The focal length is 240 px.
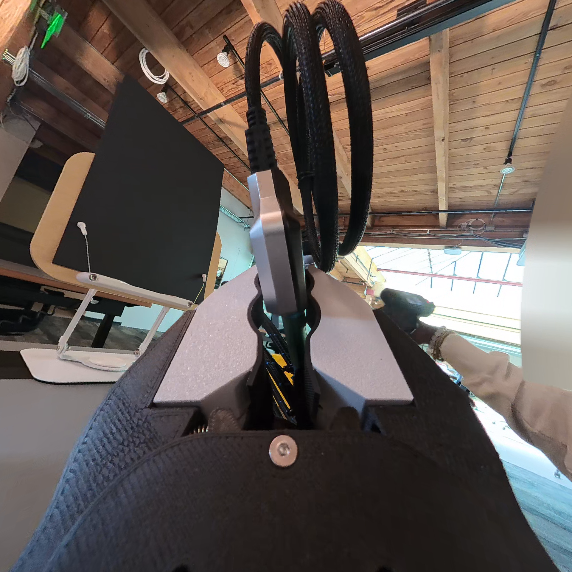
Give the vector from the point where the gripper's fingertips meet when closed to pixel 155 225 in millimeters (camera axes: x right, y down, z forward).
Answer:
(-274, -119, 364)

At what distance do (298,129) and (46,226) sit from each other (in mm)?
442

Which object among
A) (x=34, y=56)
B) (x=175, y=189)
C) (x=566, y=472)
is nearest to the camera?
(x=566, y=472)

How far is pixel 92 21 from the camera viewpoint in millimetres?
2664

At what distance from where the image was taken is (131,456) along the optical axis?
0.052 m

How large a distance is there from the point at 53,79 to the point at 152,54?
2448mm

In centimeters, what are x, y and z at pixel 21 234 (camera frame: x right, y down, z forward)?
(-192.2, -37.3, 174.1)

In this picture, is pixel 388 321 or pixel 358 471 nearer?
pixel 358 471

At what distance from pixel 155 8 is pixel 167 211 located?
3320 mm

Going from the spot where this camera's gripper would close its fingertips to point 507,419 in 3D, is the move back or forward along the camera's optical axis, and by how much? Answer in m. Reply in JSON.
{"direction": "forward", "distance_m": 0.265}

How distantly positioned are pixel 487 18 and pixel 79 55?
4.216 metres

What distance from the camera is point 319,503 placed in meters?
0.042

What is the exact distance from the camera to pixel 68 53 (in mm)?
2838

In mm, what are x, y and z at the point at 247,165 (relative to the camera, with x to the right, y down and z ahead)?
(-716, -2219, 4420)

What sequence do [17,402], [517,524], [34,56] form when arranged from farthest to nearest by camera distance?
[34,56] → [17,402] → [517,524]

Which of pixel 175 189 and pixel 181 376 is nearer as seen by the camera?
pixel 181 376

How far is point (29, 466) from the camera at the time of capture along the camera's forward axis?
206 millimetres

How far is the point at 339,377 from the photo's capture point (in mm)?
68

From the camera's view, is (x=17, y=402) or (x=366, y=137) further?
(x=17, y=402)

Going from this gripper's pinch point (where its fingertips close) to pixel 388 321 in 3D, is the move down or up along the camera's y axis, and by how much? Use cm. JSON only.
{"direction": "down", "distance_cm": 2.2}

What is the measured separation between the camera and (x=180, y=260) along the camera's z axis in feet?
1.800

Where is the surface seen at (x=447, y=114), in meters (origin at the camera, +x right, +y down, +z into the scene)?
(1.616, -1.712, 2.400)

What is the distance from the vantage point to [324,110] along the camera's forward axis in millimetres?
73

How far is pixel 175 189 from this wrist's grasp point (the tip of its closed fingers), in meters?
0.535

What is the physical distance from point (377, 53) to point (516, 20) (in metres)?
0.995

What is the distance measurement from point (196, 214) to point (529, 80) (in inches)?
120.94

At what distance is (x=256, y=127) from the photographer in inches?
3.82
